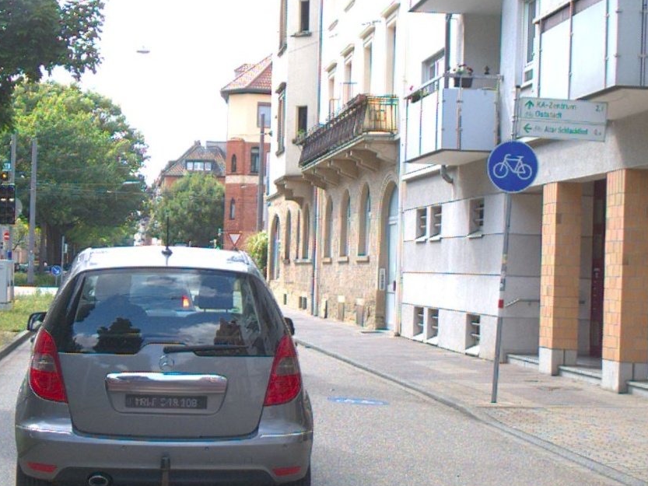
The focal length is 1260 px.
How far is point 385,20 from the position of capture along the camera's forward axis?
106ft

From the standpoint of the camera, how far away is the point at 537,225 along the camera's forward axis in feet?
73.0

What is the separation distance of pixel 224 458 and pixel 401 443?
15.7 feet

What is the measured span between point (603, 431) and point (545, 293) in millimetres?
7076

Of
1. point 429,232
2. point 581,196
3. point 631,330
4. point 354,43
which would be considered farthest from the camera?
point 354,43

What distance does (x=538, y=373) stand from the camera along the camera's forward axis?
1984 centimetres

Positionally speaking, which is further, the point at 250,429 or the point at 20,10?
the point at 20,10

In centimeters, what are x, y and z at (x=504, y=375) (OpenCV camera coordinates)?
(268, 190, 1929)

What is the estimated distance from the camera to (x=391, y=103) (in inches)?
1212

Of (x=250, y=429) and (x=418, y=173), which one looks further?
(x=418, y=173)

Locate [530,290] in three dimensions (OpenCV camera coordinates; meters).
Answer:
(3.52, 0.79, 22.23)

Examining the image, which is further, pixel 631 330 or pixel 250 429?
pixel 631 330

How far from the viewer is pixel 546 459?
1119 cm

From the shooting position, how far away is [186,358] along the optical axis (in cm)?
697

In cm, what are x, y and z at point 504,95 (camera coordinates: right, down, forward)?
(311, -245, 2240)

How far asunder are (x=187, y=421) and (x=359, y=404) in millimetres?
7845

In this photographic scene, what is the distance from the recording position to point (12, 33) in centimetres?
2269

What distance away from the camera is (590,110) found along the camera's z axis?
50.1 ft

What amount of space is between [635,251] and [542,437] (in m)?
5.08

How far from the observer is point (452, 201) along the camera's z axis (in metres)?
25.6

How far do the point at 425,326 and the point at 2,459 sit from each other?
1855 centimetres

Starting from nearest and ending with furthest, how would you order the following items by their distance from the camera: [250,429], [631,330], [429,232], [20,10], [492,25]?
[250,429] < [631,330] < [20,10] < [492,25] < [429,232]

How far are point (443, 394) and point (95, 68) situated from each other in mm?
10278
